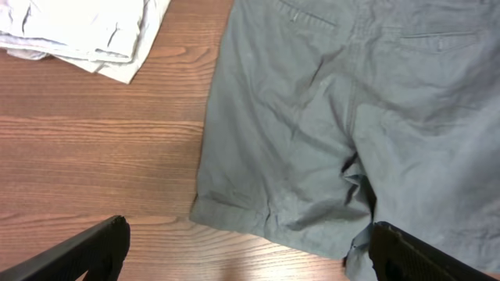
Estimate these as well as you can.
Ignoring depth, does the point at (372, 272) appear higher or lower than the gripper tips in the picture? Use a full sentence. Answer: In the picture, the point at (372, 272) appears lower than the gripper tips.
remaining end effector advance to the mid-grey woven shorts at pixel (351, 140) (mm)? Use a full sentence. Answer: Measured along the approach axis, the fingertips are short of the mid-grey woven shorts by 299 millimeters.
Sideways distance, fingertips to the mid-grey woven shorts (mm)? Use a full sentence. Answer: To be in line with the mid-grey woven shorts, the fingertips should slide 164 millimeters to the right.
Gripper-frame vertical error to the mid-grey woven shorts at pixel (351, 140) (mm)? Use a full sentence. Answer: The up/down move of the end effector in its own frame that lines it up with the mid-grey woven shorts at pixel (351, 140) is 108 millimeters down.
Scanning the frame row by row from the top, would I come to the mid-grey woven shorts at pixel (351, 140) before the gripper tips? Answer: Yes.
